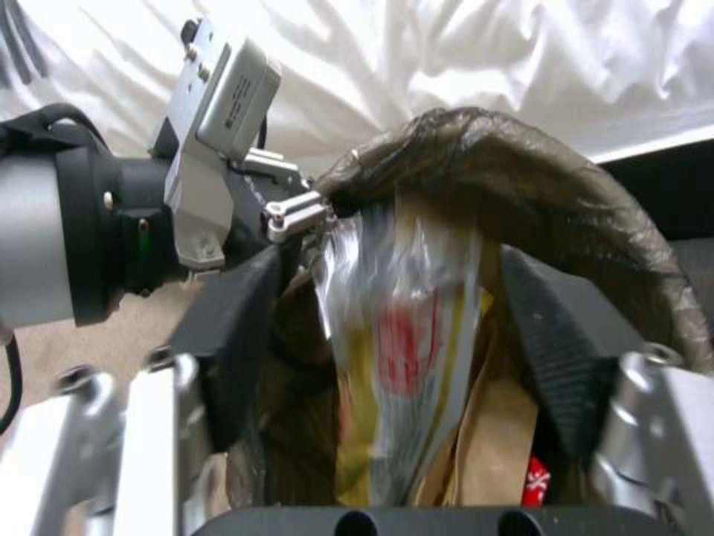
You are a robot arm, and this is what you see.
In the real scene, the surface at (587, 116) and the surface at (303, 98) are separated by 34.0cm, point to point.
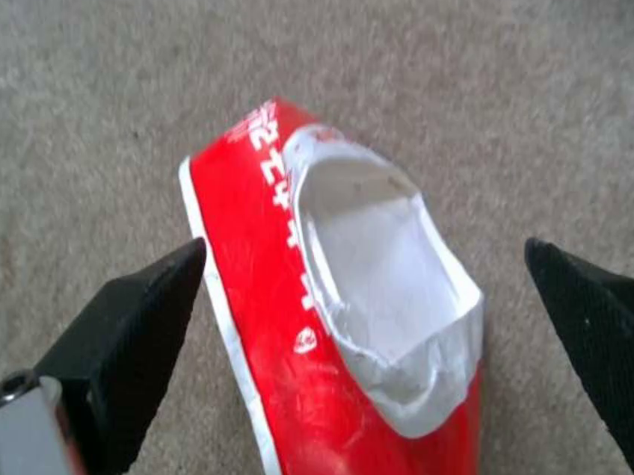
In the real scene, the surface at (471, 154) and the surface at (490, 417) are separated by 9.0cm, point to point.
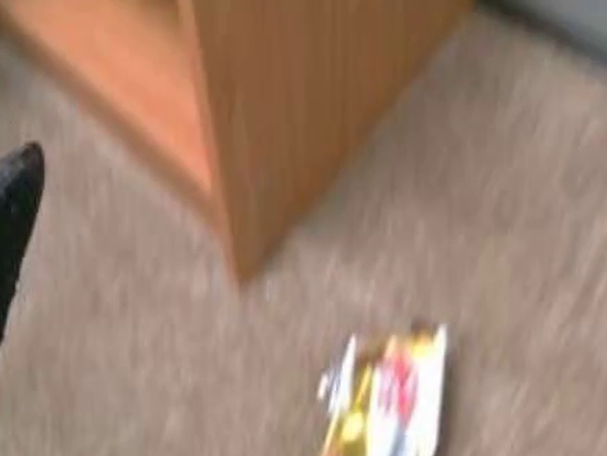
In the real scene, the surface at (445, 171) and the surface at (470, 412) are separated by 13.9cm, point to point.
